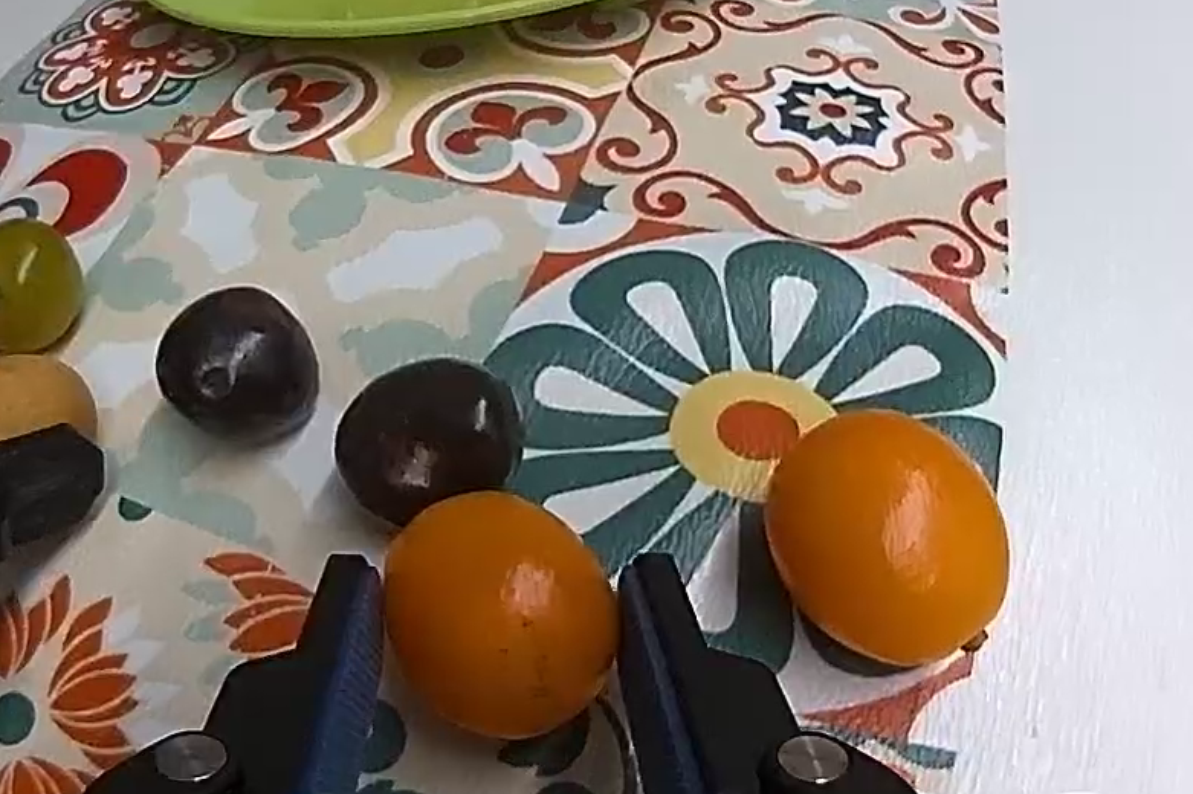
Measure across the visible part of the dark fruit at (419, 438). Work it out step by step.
Physical size ≈ 2.8 cm
Edges: (338, 470), (515, 402)
Apparent size = sqrt((515 - 338)^2 + (470 - 402)^2) = 190 px
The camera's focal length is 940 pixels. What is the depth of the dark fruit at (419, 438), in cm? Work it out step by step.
Distance from the camera = focal length * physical size / apparent size = 940 * 2.8 / 190 = 13.9 cm
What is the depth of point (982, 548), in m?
0.109
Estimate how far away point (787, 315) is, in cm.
16.8
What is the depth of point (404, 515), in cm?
13.7
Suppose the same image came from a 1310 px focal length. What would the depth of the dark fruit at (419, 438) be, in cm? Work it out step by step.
Distance from the camera = focal length * physical size / apparent size = 1310 * 2.8 / 190 = 19.3 cm
